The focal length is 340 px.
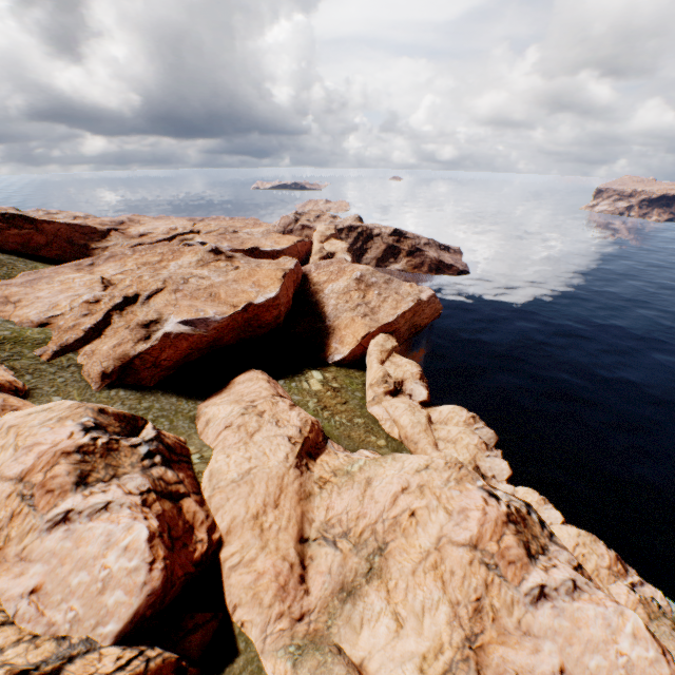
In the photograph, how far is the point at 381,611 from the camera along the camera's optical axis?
18.1 m

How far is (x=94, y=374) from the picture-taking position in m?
32.9

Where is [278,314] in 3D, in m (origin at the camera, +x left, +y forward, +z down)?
(8.55, 49.31, -3.31)

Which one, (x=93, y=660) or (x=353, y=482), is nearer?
(x=93, y=660)

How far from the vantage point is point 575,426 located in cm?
4022

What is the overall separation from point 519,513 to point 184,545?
20270 mm

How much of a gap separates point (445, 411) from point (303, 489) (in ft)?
70.6

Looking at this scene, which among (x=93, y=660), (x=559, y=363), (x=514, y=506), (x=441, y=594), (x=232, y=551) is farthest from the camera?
(x=559, y=363)

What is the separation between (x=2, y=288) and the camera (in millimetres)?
42750

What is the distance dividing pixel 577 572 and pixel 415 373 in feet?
82.6

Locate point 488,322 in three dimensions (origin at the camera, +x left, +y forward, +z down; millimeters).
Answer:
(-28476, 63500, -2877)

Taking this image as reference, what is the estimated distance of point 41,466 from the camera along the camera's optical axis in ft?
61.0

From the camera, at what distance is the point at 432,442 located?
33.2m

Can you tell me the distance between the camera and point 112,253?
58.3 m

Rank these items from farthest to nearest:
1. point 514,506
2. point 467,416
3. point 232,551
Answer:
point 467,416
point 514,506
point 232,551

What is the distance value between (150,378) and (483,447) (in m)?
34.2

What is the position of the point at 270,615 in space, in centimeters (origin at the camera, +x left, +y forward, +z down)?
(352, 1775, 1462)

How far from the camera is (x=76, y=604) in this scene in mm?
15359

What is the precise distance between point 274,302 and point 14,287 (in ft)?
109

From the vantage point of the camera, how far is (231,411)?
29922mm

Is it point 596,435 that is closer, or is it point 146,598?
point 146,598

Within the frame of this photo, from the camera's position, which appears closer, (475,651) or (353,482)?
(475,651)

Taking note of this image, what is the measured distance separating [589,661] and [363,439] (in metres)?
20.7
